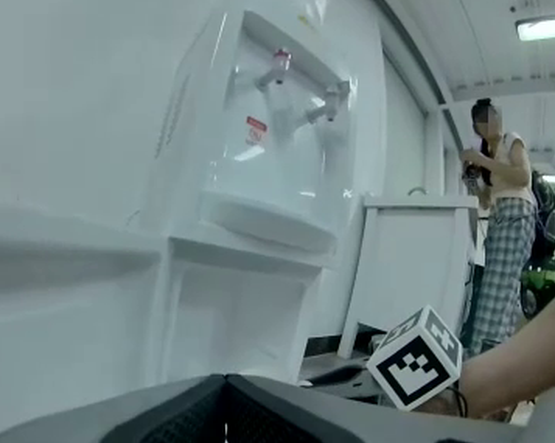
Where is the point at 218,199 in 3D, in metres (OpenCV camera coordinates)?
(-0.062, -0.024, 0.245)

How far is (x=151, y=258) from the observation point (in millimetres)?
200

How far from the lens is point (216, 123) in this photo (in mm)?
267

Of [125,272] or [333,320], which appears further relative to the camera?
[333,320]

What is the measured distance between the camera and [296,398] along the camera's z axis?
76mm

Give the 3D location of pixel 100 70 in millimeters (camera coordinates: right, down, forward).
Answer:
(-419, -410, 452)

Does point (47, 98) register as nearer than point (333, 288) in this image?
Yes

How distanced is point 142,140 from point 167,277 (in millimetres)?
461

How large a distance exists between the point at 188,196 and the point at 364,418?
231 mm

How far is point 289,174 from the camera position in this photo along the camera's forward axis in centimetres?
36.7

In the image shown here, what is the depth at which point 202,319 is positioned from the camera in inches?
17.16

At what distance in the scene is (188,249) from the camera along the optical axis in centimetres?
26.7

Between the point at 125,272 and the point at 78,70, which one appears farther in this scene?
the point at 78,70

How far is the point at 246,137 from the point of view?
31.8 centimetres

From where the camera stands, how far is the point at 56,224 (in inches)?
3.99

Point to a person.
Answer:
(499, 224)

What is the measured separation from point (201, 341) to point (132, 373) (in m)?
0.269

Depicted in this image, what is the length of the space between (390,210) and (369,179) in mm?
228
